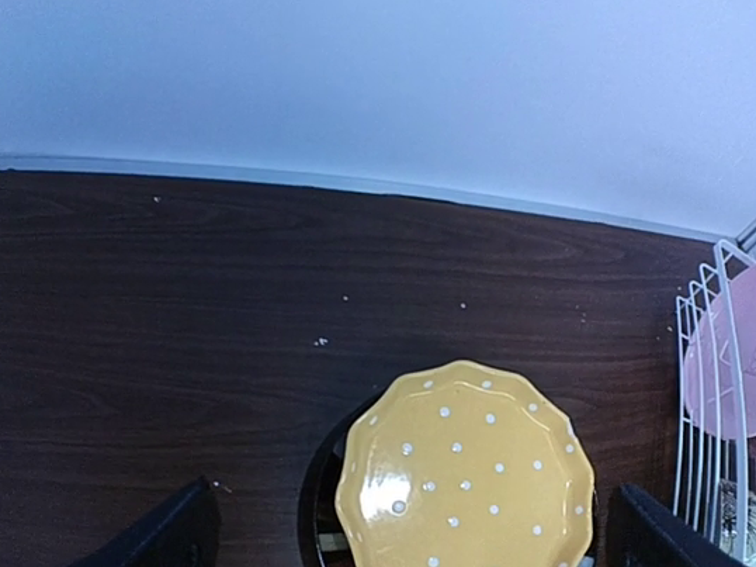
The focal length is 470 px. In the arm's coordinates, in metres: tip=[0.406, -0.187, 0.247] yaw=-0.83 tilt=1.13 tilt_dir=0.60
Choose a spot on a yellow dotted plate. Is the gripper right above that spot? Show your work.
Yellow dotted plate: pixel (465, 490)
Going straight down, the gripper lands at: (306, 565)
Error right in the image ≈ 0.104 m
Error up in the image ≈ 0.057 m
Image right, in the arm's axes = (cos(yaw), sin(yaw)) = (cos(-0.83), sin(-0.83)) = (0.675, -0.738)
Image up, in the arm's axes = (-sin(yaw), cos(yaw)) = (0.738, 0.675)
Move = error right × image right + error up × image up = 0.104 × (0.675, -0.738) + 0.057 × (0.738, 0.675) = (0.112, -0.038) m
New position = tip + move = (0.406, -0.187) + (0.112, -0.038) = (0.518, -0.225) m
Length of the move = √(0.112² + (-0.038)²) = 0.118 m
Lined up (within 0.02 m)? 0.118 ≥ 0.02, so no
